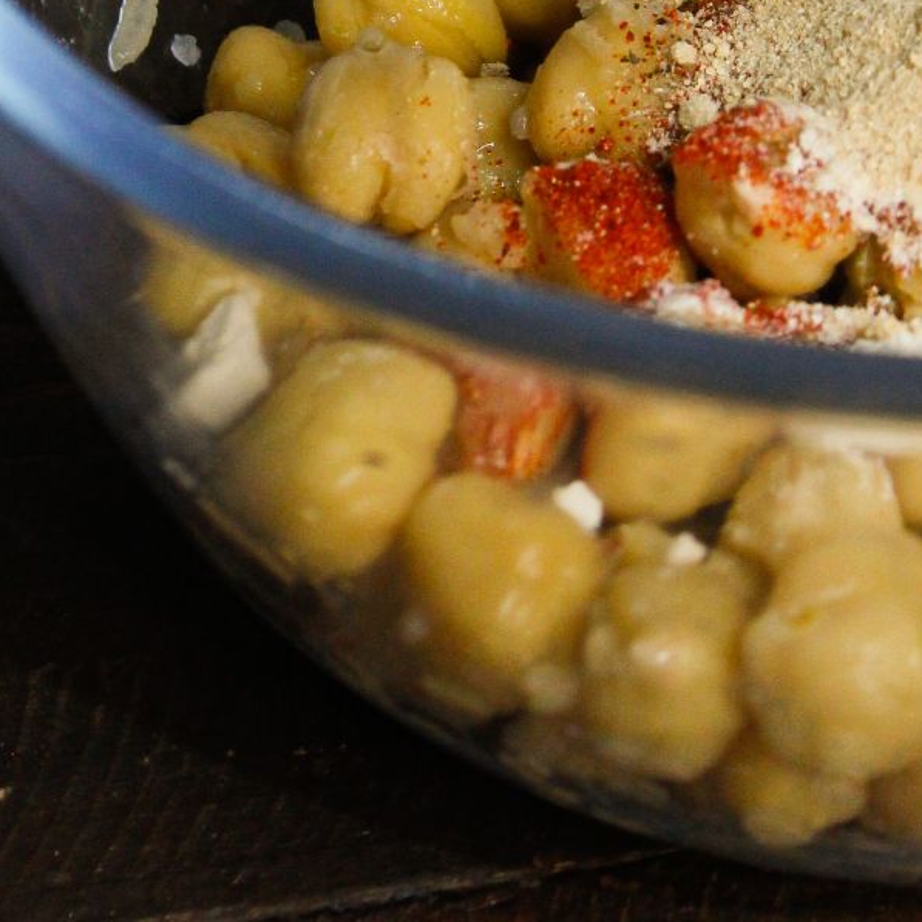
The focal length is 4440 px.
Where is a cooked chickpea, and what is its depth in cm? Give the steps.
Pixel: (854, 658)
Opposite edges: (837, 774), (873, 538)
Size in the image = √((873 − 837)² + (774 − 538)²) = 239 px
Actual size ≈ 1.3 cm
Distance = focal length × actual size ÷ size in the image = 4440 × 1.3 ÷ 239 = 24.2 cm
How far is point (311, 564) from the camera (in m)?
0.246
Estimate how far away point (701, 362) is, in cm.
20.6
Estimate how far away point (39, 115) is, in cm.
22.1
